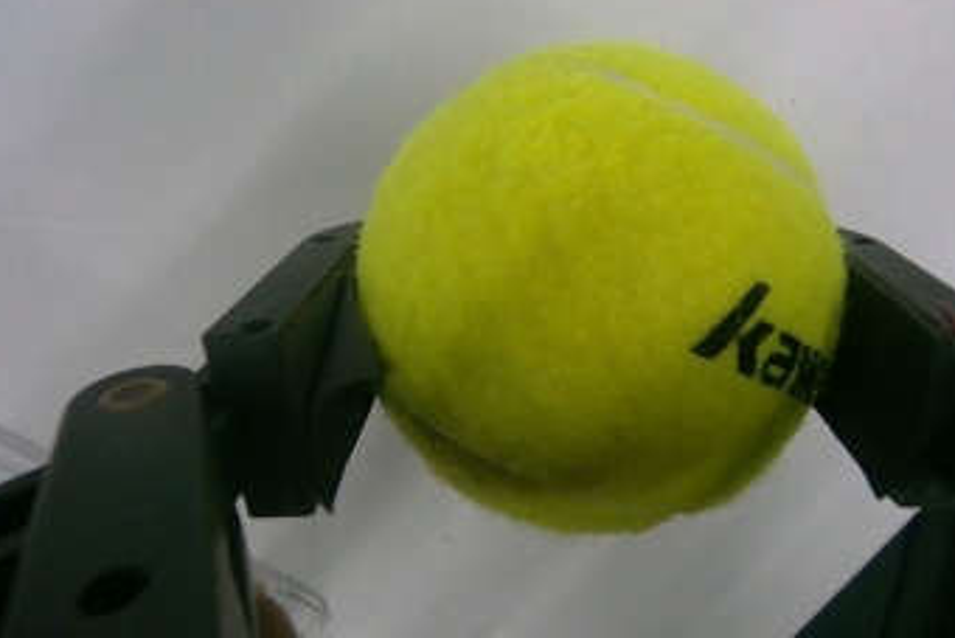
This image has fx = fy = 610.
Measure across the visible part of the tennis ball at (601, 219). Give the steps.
Actual span ≈ 5.5 cm
Edges: (601, 46), (601, 529)
Apparent span = 529 − 46 = 483 px
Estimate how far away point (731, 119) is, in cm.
6.5
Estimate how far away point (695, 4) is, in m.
0.14
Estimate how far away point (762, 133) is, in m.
0.07
